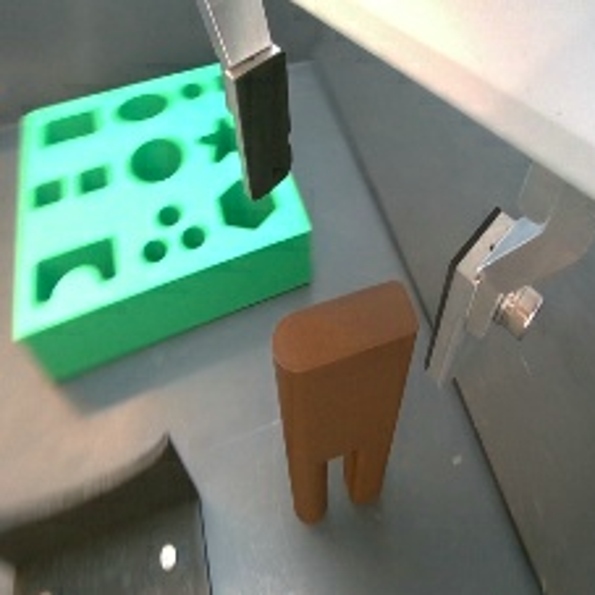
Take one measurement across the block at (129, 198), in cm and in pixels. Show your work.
Physical size ≈ 23.2 cm
Edge pixels: (90, 98), (181, 329)
Size in the image = sqrt((181 - 90)^2 + (329 - 98)^2) = 248 px
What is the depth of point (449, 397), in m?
0.33
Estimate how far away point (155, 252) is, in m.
0.34
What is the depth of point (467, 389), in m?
0.32
